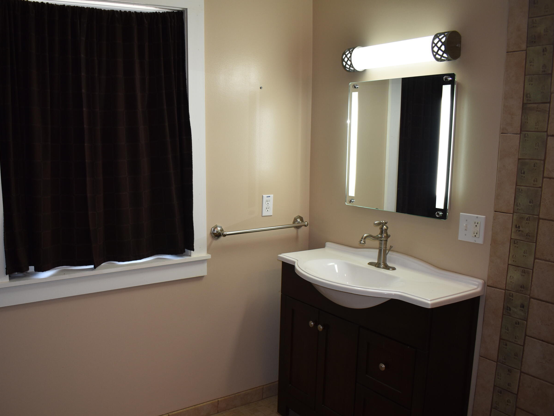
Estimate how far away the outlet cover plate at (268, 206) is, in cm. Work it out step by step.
Endpoints: (267, 194), (267, 216)
Actual size ≈ 12.0 cm
Apparent size = 216 - 194 = 22 px
Focal length ≈ 520 px
Depth = focal length · actual size / apparent size = 520 · 12.0 / 22 = 283.6 cm
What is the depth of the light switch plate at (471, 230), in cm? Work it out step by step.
Endpoints: (473, 214), (470, 242)
Actual size ≈ 11.5 cm
Apparent size = √((473 - 470)² + (242 - 214)²) = 28 px
Depth = focal length · actual size / apparent size = 520 · 11.5 / 28 = 213.6 cm
